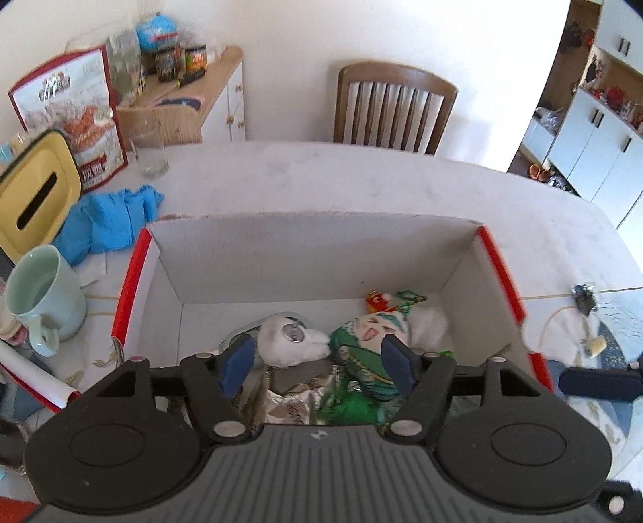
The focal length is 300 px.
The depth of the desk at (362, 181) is 43.7 centimeters.
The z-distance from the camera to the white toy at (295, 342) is 22.5 centimeters.
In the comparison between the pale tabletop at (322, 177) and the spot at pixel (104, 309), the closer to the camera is the spot at pixel (104, 309).
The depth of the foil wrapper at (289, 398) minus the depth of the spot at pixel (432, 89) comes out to -70.6 centimeters.
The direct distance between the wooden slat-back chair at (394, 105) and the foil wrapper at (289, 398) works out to 111.5 centimeters.
